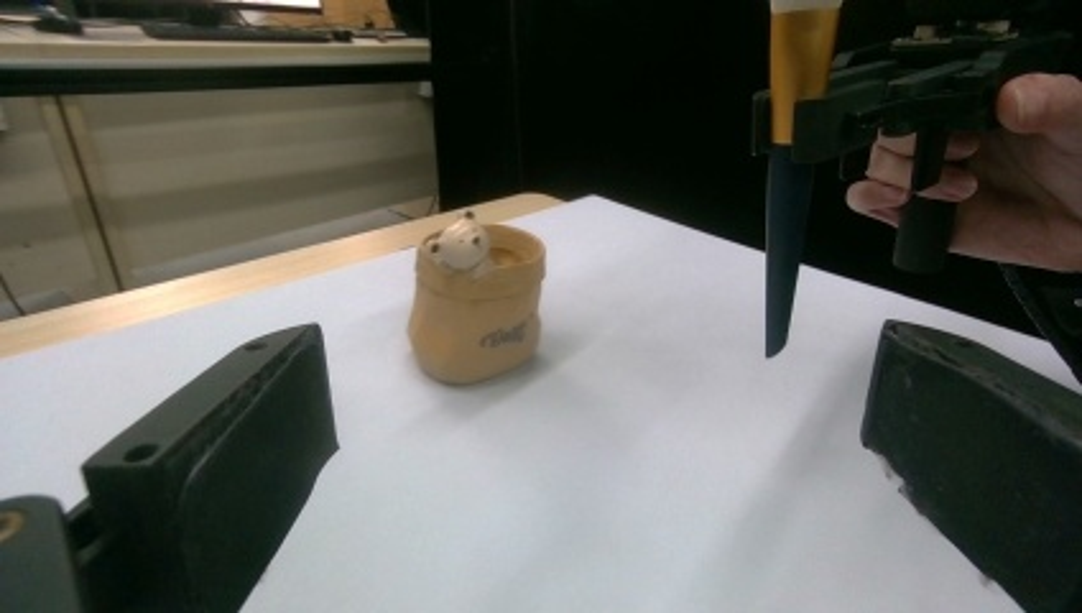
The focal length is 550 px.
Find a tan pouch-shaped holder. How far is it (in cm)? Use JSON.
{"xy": [475, 315], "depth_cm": 30.9}
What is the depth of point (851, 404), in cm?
34.3
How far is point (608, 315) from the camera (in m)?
0.42
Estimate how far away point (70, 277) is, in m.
1.23
